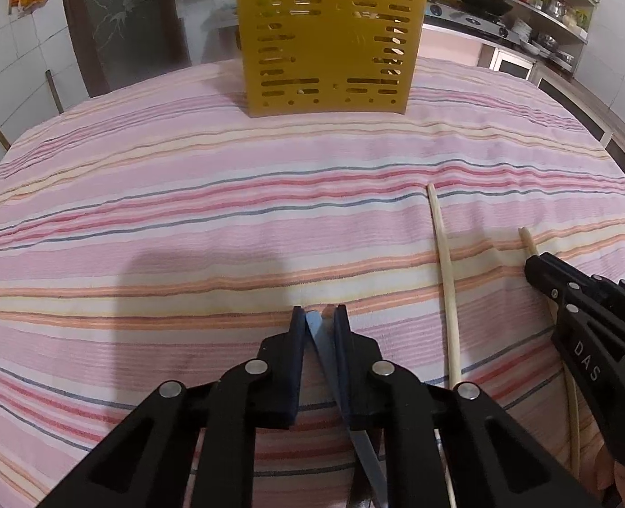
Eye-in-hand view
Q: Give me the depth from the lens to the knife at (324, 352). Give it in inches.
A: 4.5 in.
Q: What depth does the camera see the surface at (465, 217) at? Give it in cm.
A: 16.0 cm.
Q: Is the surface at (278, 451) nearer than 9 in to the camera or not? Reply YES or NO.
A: YES.
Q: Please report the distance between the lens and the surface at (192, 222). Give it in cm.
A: 15.7 cm.
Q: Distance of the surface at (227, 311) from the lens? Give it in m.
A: 0.129 m.
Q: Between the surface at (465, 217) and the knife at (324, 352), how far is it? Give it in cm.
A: 12.3 cm.
